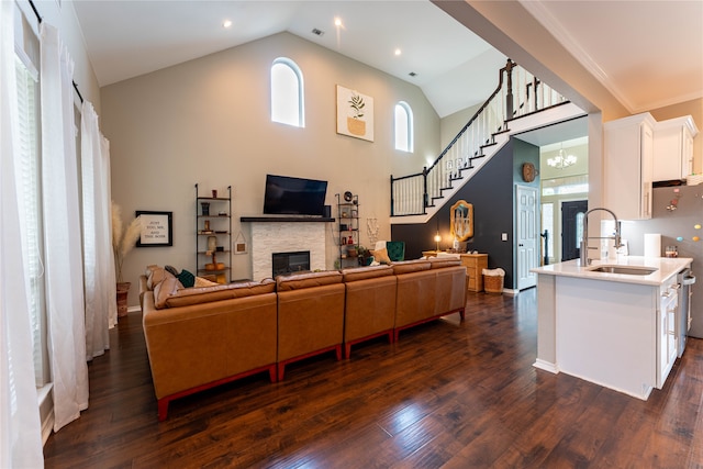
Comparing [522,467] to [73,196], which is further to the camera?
[73,196]

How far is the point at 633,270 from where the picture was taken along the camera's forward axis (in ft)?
9.37

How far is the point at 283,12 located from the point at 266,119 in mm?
1911

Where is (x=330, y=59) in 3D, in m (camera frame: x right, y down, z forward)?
(-0.51, -4.20, 7.16)

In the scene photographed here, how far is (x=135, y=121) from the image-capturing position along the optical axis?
16.2 ft

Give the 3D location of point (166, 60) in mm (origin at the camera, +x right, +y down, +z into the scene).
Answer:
(-3089, -2896, 4973)

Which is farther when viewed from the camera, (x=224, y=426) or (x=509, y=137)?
(x=509, y=137)

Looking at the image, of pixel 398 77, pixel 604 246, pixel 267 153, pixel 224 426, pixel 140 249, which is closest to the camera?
pixel 224 426

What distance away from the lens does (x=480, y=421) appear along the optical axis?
1999 mm

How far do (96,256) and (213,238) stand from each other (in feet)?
7.67

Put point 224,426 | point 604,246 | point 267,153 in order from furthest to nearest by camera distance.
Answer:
point 267,153
point 604,246
point 224,426

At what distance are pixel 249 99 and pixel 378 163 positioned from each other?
11.5 ft

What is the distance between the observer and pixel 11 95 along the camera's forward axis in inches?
51.6

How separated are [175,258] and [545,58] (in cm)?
582

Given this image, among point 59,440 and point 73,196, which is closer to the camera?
point 59,440

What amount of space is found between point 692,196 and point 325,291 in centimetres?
417

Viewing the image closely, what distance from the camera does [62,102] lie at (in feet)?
6.90

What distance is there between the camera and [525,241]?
605cm

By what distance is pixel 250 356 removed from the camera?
245cm

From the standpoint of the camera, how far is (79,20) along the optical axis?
3158 mm

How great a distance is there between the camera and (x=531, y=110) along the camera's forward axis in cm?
558

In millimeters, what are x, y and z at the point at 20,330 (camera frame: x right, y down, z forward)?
(-1435, 414, 1291)

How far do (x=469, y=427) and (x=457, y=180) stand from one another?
5622mm
